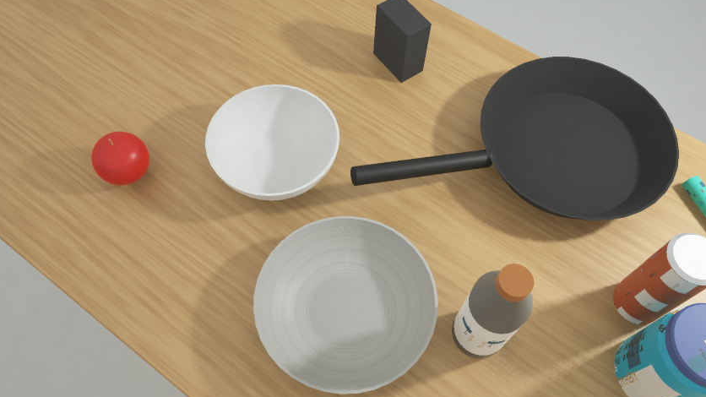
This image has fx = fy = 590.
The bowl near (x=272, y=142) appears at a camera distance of 75.3 cm.
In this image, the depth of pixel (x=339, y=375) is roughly 60.5 cm.
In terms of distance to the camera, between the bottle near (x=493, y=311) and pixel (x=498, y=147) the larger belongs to pixel (x=498, y=147).
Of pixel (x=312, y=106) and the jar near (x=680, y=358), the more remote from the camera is pixel (x=312, y=106).
